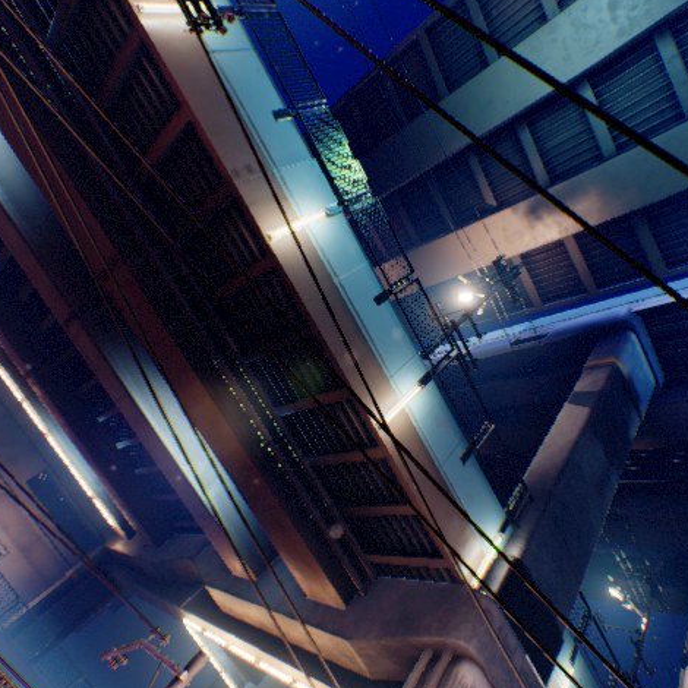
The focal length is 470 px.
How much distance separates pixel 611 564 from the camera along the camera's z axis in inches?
1072

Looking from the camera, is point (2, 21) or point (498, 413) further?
point (498, 413)

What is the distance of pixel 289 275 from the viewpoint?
10579 millimetres

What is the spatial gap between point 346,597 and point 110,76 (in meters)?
14.7

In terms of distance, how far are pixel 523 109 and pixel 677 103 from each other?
17.7ft

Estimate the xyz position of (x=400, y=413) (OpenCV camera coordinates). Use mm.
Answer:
(1462, 1751, 11768)

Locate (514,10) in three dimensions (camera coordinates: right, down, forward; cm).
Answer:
(685, -1331, 1823)

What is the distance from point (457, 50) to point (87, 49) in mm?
15413

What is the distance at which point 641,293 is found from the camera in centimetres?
2281

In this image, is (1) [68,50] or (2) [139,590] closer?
(1) [68,50]

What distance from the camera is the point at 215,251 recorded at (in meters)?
12.3

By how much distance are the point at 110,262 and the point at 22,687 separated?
15.7 meters

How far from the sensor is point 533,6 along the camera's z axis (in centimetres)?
1773

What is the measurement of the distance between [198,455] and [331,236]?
33.4 ft

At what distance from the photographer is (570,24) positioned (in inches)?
629

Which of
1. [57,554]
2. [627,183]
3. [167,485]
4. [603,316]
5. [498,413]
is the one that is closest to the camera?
[627,183]

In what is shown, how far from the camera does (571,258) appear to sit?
21.0 metres

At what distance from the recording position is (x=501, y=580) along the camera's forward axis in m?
11.9

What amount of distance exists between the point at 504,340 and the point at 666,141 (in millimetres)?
13431

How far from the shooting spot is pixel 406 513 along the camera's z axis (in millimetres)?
12030

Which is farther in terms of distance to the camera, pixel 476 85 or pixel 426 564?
pixel 476 85

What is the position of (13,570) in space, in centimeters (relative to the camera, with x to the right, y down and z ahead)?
(-2618, 1805, 3953)

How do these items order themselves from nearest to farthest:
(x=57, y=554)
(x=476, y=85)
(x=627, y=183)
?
(x=627, y=183), (x=476, y=85), (x=57, y=554)
